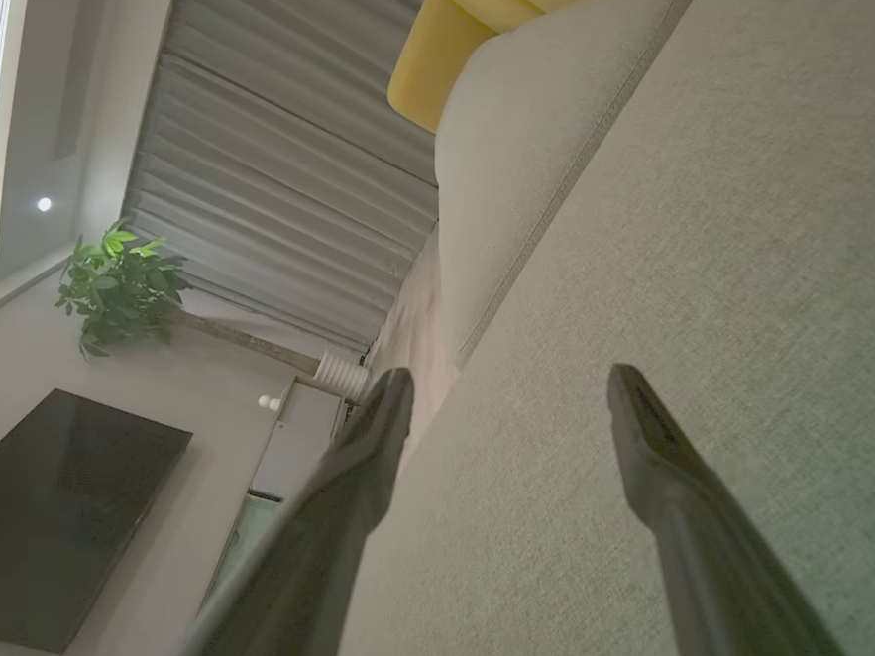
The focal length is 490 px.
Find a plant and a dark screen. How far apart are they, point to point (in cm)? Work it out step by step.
Plant: pixel (117, 284), depth ≈ 294.4 cm
Dark screen: pixel (28, 510), depth ≈ 200.9 cm
Gap in the image plane ≈ 113.0 cm
Depth gap = 294.4 − 200.9 = 93.5 cm
Straight-line distance = √(gap in the image plane² + depth gap²) = √(113.0² + 93.5²) = 146.7 cm
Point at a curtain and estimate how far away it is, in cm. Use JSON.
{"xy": [284, 175], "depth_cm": 354.2}
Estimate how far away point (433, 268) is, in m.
3.074
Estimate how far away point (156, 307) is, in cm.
315.8
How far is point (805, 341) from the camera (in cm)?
15.3
